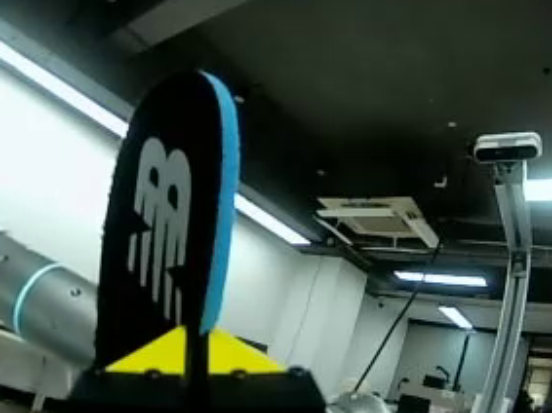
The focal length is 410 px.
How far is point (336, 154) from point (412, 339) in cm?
433.1

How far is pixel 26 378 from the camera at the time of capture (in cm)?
273.3

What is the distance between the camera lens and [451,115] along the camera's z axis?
10.672 ft

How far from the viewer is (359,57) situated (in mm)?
2968

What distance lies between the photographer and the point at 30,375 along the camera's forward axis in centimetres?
275.5

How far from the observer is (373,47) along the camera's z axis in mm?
2821

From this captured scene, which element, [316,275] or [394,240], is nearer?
[394,240]

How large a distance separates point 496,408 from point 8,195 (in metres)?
3.199

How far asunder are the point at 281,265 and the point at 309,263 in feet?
1.602

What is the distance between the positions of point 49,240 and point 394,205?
9.678 ft

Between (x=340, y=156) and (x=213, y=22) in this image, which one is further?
(x=340, y=156)

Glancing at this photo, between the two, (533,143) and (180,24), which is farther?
(180,24)

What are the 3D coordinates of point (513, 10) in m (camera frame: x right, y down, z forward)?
(1.568, -1.160, 2.056)

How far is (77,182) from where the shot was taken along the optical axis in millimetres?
3087

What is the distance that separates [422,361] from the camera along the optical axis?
22.033ft

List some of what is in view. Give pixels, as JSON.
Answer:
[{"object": "insole", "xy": [166, 213]}]

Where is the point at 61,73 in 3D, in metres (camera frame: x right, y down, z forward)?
(-1.562, -0.999, 2.632)

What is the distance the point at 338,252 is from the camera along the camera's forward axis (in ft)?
16.579
